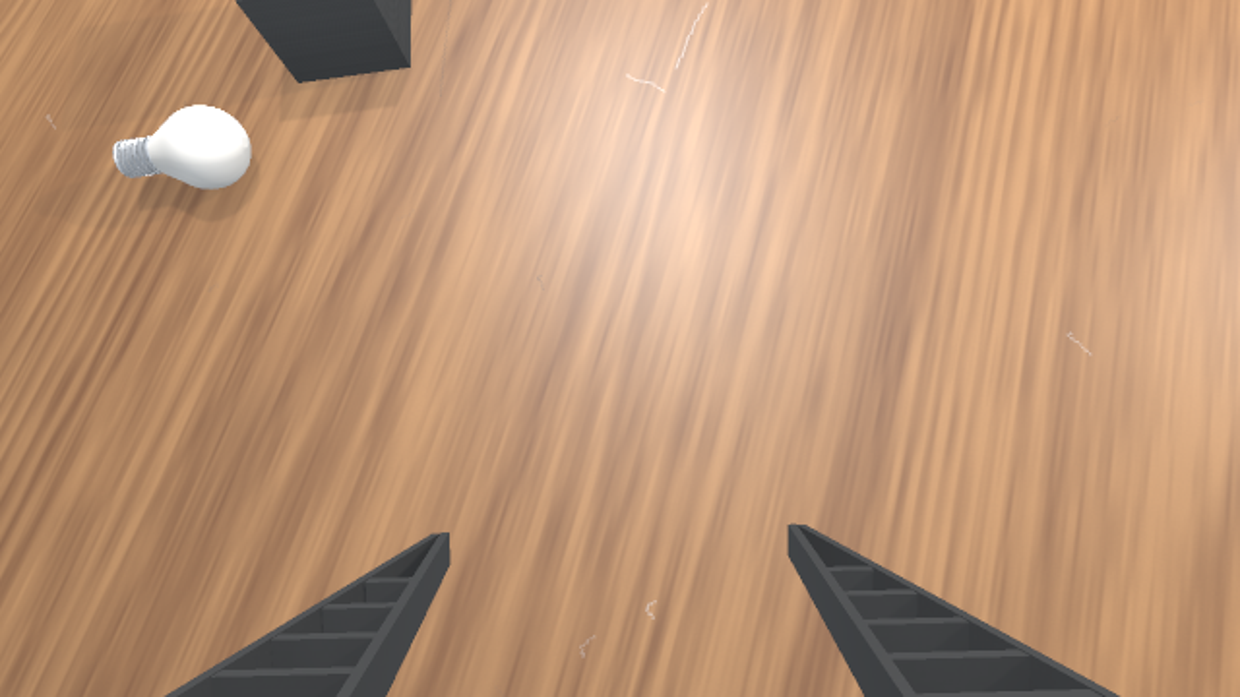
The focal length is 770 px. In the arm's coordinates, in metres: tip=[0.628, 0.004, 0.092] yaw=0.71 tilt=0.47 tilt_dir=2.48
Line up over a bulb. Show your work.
Bulb: pixel (188, 150)
Spot straight below the gripper: (654, 572)
Offset right in the image: about -0.156 m
Offset up in the image: about 0.147 m
Image right, in the arm's axes = (cos(yaw), sin(yaw)) = (cos(0.71), sin(0.71)) = (0.758, 0.652)
Image up, in the arm's axes = (-sin(yaw), cos(yaw)) = (-0.652, 0.758)
Move = offset right * image right + offset up * image up = -0.156 * (0.758, 0.652) + 0.147 * (-0.652, 0.758) = (-0.214, 0.010) m
Goal = tip + move = (0.628, 0.004) + (-0.214, 0.010) = (0.414, 0.014) m
Distance to move = sqrt((-0.214)^2 + 0.010^2) = 0.214 m
Already lined up (within 0.02 m)? 0.214 >= 0.02, so no
